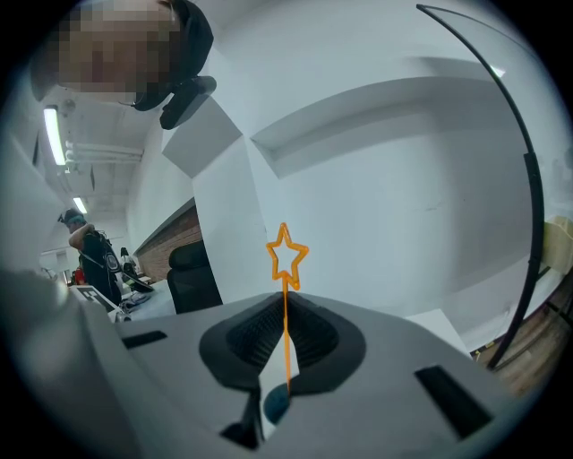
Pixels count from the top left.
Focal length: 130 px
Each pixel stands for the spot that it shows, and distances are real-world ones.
What's the spatial distance between the spot at (x=183, y=186) and the spot at (x=189, y=293)? 0.696 meters
Seen from the camera, which is farther off, the star stick near (x=285, y=253) or the spot at (x=173, y=290)? The spot at (x=173, y=290)
Straight-line distance, the star stick near (x=285, y=253) to the spot at (x=290, y=151)? 0.425 meters
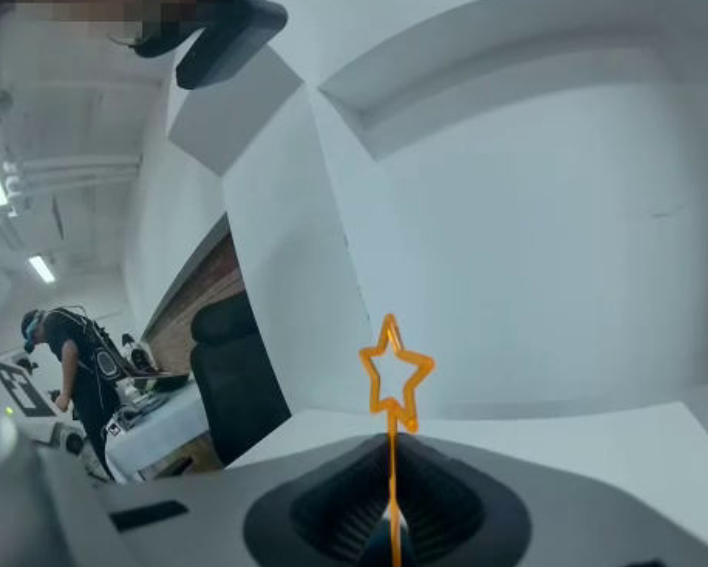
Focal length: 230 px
What's the spatial distance between the spot at (x=201, y=428) and the spot at (x=523, y=368)? 1.276 meters
Seen from the camera, which is farther off, the spot at (x=490, y=456) or the spot at (x=464, y=195)? The spot at (x=464, y=195)
Straight-line distance, the spot at (x=425, y=195) to the spot at (x=257, y=382)? 0.760 meters
